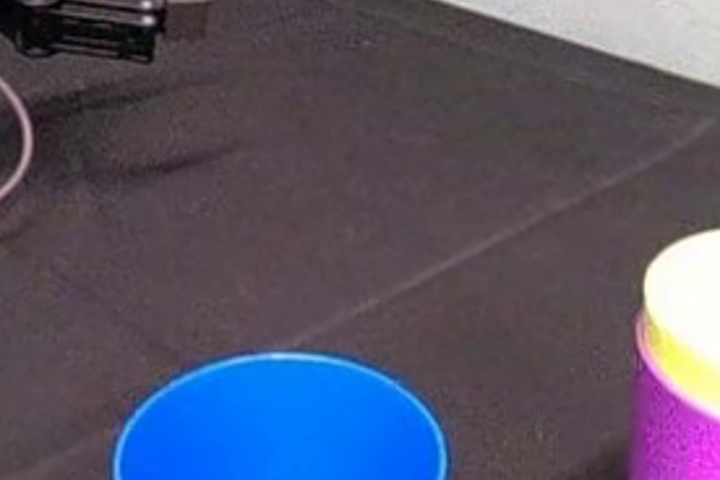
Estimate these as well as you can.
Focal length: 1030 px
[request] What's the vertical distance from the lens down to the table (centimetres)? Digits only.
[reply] 21.5
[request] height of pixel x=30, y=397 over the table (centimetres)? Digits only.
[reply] 0.0
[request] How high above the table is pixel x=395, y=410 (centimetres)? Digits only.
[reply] 7.8
